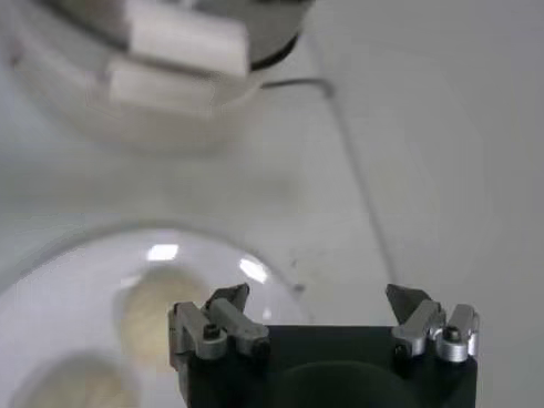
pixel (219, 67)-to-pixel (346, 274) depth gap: 4.7in
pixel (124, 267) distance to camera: 13.6in
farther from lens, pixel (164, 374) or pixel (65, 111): pixel (65, 111)
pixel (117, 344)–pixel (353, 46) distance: 20.4in
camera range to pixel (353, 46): 22.4in
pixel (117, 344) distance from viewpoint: 12.7in
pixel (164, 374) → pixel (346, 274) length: 8.7in
